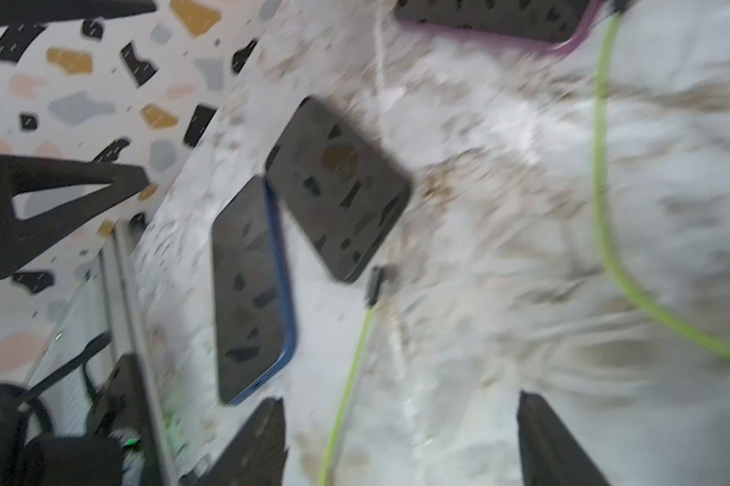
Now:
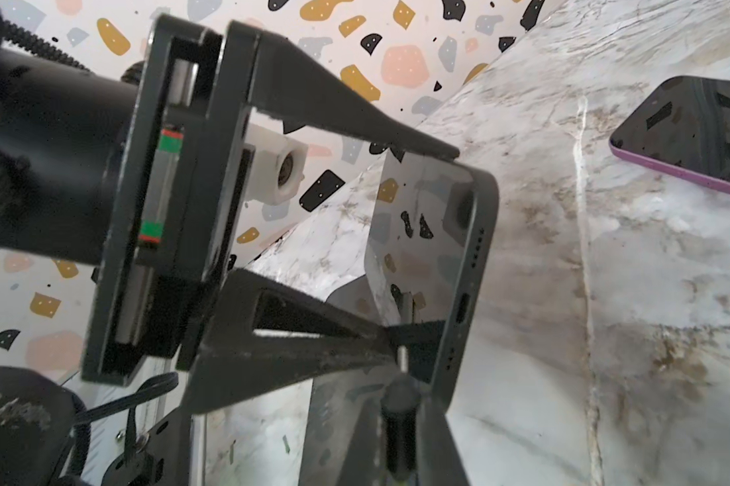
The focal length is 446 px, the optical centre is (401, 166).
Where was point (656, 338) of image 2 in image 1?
[424, 177]
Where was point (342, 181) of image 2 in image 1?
[213, 113]
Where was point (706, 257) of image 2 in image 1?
[456, 100]
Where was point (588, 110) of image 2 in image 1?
out of view
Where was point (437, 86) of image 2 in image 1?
out of view
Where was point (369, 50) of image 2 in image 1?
out of view
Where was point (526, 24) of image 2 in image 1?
out of view
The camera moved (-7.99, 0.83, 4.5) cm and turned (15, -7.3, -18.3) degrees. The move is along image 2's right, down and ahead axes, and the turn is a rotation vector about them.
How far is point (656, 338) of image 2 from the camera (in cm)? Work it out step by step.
In image 1: (424, 177)
Lens distortion: small, but non-square pixels can throw off triangulation
Estimated depth: about 19.5 cm
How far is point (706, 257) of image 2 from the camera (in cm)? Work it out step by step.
In image 1: (456, 100)
Lens distortion: small
With the camera's turn undone = (456, 100) rotated by (-15, 7.3, 18.3) degrees = (514, 246)
Shift in x = 514 - 706 = -192 px
Pixels from centre = 514 - 401 = 113 px
Depth = (focal length * move right - pixels from centre * move ahead) / shift = (446 * (-7.99) - 113 * 4.5) / (-192) = (-3563.54 - 508.5) / (-192) = -4072.04 / (-192) = 21.2 cm
